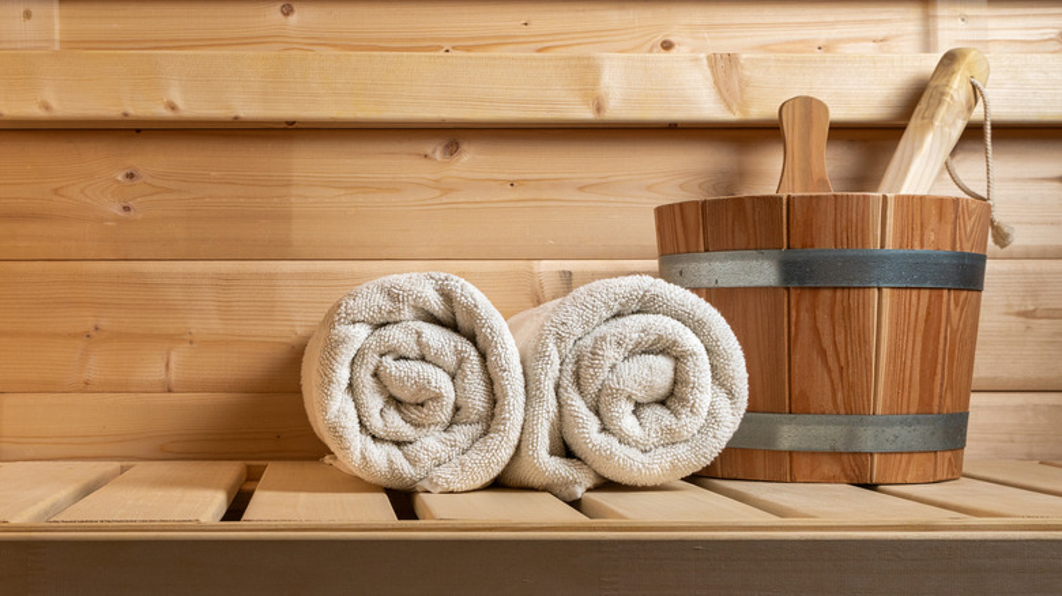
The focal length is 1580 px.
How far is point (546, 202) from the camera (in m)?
1.45
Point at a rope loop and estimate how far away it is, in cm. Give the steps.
Pixel: (995, 223)
Edges: (971, 76), (997, 245)
Apparent size = √((997 − 971)² + (245 − 76)²) = 171 px
Real size ≈ 14.7 cm
Depth = focal length × real size ÷ apparent size = 1580 × 14.7 ÷ 171 = 135.8 cm
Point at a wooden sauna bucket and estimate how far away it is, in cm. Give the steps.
Pixel: (840, 327)
Edges: (745, 196), (949, 476)
Apparent size = √((949 − 745)² + (476 − 196)²) = 346 px
Real size ≈ 26.7 cm
Depth = focal length × real size ÷ apparent size = 1580 × 26.7 ÷ 346 = 121.9 cm
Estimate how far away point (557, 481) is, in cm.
115.9
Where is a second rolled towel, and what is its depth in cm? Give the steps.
Pixel: (624, 385)
Edges: (501, 475), (733, 334)
Apparent size = √((733 − 501)² + (475 − 334)²) = 271 px
Real size ≈ 19.9 cm
Depth = focal length × real size ÷ apparent size = 1580 × 19.9 ÷ 271 = 116.0 cm
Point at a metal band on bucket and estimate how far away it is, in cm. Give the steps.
Pixel: (828, 268)
Edges: (659, 266), (983, 268)
Apparent size = √((983 − 659)² + (268 − 266)²) = 324 px
Real size ≈ 24.8 cm
Depth = focal length × real size ÷ apparent size = 1580 × 24.8 ÷ 324 = 120.9 cm
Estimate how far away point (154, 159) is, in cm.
142.1
